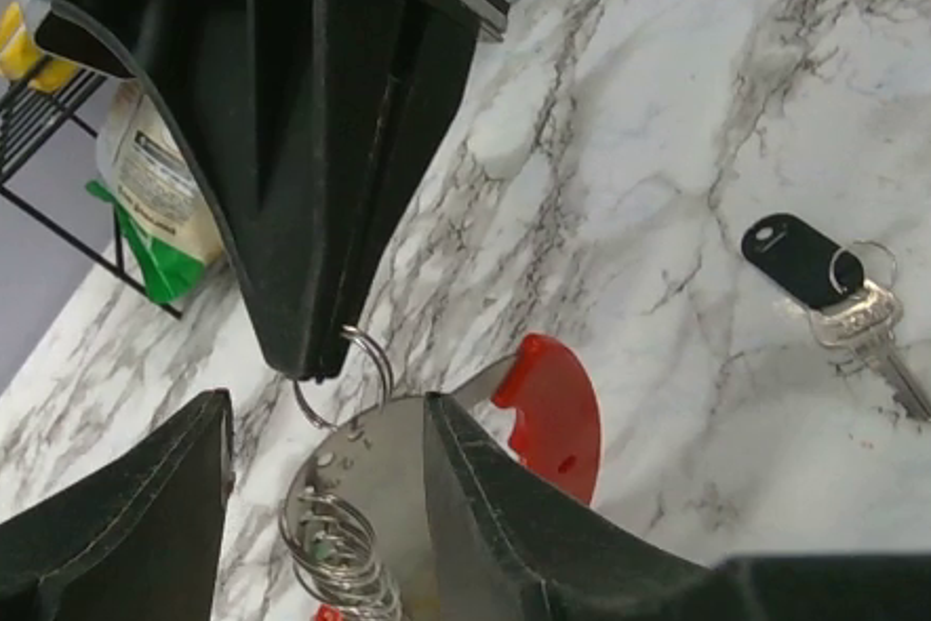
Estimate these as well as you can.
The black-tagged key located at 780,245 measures 0.9 in across.
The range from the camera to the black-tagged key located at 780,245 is 11.3 in.
